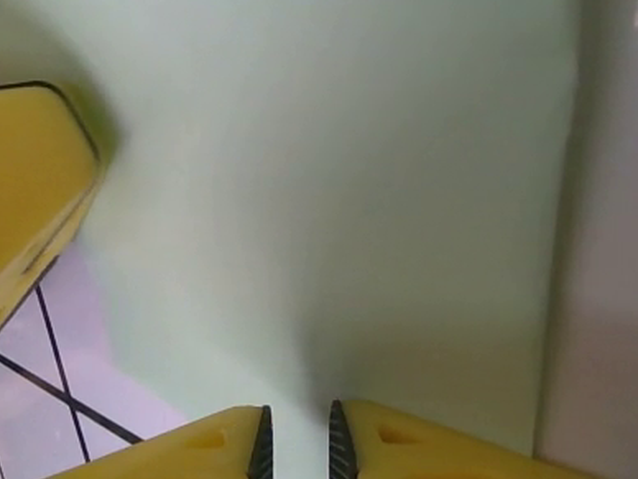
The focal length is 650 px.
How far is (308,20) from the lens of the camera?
76 millimetres

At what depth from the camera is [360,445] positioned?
0.252 ft

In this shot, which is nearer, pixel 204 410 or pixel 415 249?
pixel 415 249

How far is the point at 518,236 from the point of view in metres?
0.07

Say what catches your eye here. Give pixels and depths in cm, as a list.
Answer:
- paper [306, 91]: 8.0 cm

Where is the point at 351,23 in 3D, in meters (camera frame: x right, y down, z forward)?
(0.004, -0.024, 0.072)

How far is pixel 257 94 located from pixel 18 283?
5.2 centimetres

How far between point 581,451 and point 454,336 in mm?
18

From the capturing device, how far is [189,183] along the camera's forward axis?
0.343 feet

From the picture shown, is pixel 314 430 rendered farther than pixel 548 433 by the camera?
Yes

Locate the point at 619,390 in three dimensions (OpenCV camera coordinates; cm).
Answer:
(2.9, 1.5, 6.6)

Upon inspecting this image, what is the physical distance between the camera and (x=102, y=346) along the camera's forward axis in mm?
151

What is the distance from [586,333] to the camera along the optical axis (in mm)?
66

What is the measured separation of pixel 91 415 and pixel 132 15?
112mm

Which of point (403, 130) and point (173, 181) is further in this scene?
point (173, 181)

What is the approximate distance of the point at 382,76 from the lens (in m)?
0.07

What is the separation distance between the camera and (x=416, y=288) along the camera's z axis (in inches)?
3.12

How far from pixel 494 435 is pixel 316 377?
0.095 ft
